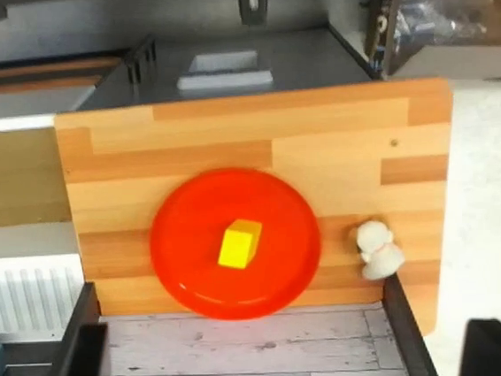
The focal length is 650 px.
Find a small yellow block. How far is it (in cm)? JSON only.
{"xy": [243, 234], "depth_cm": 67.3}
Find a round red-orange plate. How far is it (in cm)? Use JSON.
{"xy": [232, 194], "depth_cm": 69.1}
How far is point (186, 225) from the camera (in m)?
0.71
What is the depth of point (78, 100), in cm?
75.1
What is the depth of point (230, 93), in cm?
68.2
